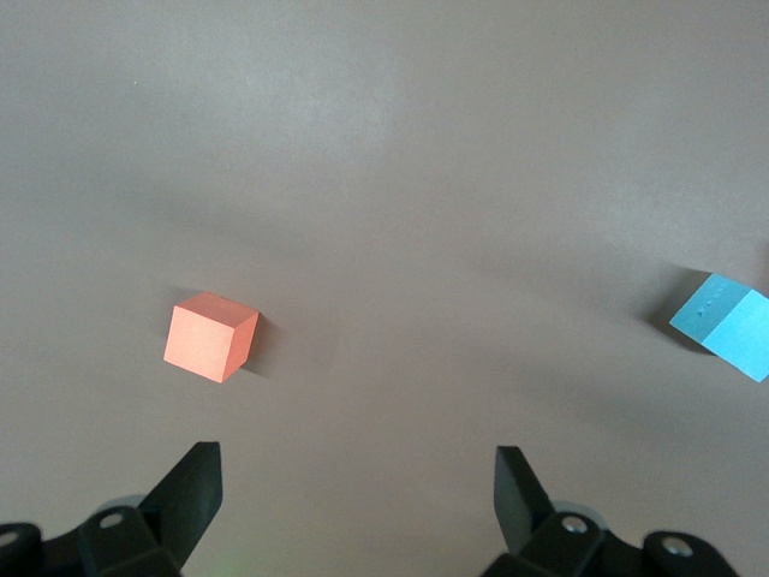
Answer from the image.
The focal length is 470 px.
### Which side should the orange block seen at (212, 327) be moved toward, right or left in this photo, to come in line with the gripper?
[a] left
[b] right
[b]

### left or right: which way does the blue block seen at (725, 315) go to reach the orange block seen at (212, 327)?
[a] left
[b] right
[a]

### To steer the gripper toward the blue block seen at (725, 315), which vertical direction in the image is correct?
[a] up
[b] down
[a]

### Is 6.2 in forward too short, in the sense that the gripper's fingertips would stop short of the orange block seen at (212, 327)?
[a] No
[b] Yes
[b]

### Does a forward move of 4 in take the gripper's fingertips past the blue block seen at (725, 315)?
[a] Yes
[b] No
[b]

